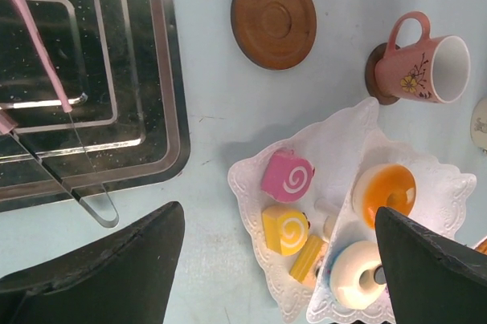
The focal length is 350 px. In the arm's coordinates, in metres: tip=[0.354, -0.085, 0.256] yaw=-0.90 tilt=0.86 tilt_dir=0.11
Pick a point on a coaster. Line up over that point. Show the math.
Coaster: pixel (273, 19)
Going straight down, the gripper lands at: (152, 151)
Gap right in the image ≈ 0.143 m
Gap up in the image ≈ 0.145 m
Image right, in the arm's axes = (cos(yaw), sin(yaw)) = (cos(-0.90), sin(-0.90)) = (0.622, -0.783)
Image up, in the arm's axes = (-sin(yaw), cos(yaw)) = (0.783, 0.622)
Move = gap right × image right + gap up × image up = 0.143 × (0.622, -0.783) + 0.145 × (0.783, 0.622) = (0.202, -0.022) m
New position = tip + move = (0.354, -0.085) + (0.202, -0.022) = (0.556, -0.107) m
Distance to move = √(0.202² + (-0.022)²) = 0.203 m
Lined up before moving (within 0.02 m)? 0.203 ≥ 0.02, so no
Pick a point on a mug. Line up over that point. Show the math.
Mug: pixel (423, 70)
Going straight down, the gripper lands at: (152, 151)
Gap right in the image ≈ 0.298 m
Gap up in the image ≈ 0.089 m
Image right, in the arm's axes = (cos(yaw), sin(yaw)) = (cos(-0.90), sin(-0.90)) = (0.622, -0.783)
Image up, in the arm's axes = (-sin(yaw), cos(yaw)) = (0.783, 0.622)
Move = gap right × image right + gap up × image up = 0.298 × (0.622, -0.783) + 0.089 × (0.783, 0.622) = (0.255, -0.178) m
New position = tip + move = (0.354, -0.085) + (0.255, -0.178) = (0.609, -0.263) m
Distance to move = √(0.255² + (-0.178)²) = 0.311 m
Lined up before moving (within 0.02 m)? 0.311 ≥ 0.02, so no
